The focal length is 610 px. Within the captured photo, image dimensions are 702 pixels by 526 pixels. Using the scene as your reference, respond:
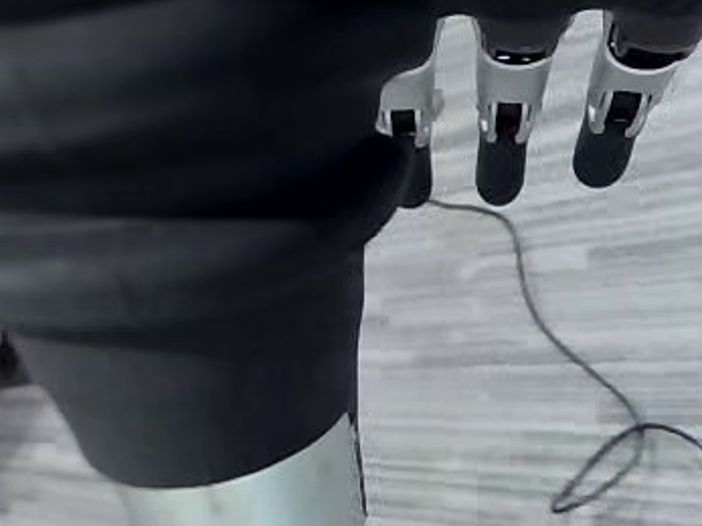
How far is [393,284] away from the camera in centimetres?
94.9

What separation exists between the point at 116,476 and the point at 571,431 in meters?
0.675

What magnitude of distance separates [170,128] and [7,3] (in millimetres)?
12

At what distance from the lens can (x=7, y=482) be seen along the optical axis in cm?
136.9

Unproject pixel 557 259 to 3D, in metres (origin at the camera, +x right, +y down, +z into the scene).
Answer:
(0.273, -0.005, 0.783)

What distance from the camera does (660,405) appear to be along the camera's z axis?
0.611m

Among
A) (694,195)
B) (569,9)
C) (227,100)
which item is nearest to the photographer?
(227,100)

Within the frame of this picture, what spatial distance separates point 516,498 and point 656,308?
10.72 inches

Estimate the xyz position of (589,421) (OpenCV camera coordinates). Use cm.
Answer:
(26.9, 17.9, 65.1)

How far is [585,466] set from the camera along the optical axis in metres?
0.632

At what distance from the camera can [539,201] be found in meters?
0.853

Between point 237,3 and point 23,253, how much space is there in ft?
0.085

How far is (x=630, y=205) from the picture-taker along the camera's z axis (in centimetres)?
75.5

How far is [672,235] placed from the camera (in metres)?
0.699

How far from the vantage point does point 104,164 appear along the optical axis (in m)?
0.049

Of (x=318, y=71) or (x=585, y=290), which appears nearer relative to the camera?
(x=318, y=71)

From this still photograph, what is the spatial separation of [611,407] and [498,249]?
0.288 metres

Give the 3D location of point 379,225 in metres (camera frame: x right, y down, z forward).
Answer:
(0.003, -0.004, 0.061)

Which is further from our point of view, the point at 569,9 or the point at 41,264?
the point at 569,9

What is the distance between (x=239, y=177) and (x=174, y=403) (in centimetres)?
2.2

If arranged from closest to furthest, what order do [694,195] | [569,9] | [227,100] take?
[227,100]
[569,9]
[694,195]

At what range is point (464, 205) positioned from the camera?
3.079 feet

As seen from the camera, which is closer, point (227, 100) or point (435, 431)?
point (227, 100)
